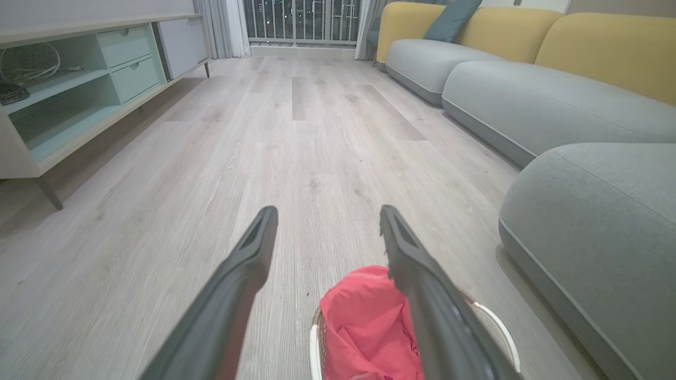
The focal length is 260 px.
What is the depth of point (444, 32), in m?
2.49
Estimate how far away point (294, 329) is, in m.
0.56
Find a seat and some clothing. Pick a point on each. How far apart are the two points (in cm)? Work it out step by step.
Seat: at (591, 211), depth ~ 47.7 cm
Clothing: at (365, 324), depth ~ 47.6 cm
Difference in the image plane ~ 48.8 cm
Depth difference = 47.7 - 47.6 = 0.1 cm
Straight-line distance = sqrt(difference in the image plane**2 + depth difference**2) = sqrt(48.8**2 + 0.1**2) = 48.8 cm
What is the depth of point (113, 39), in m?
1.06
